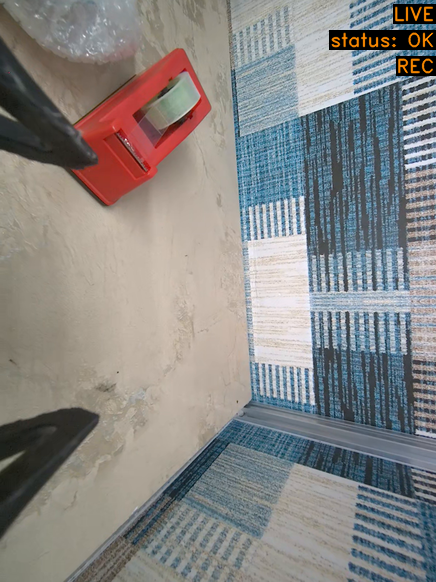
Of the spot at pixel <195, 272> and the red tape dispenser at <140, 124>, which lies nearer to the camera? the red tape dispenser at <140, 124>
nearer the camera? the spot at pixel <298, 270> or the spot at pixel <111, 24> the spot at pixel <111, 24>
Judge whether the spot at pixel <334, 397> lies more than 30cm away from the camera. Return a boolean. true
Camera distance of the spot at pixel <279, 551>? 27.0cm
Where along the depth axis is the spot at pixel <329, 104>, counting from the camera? 41.7cm
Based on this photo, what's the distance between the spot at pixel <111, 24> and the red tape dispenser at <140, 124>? 5.8cm
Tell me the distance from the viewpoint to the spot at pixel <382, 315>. 40.5cm
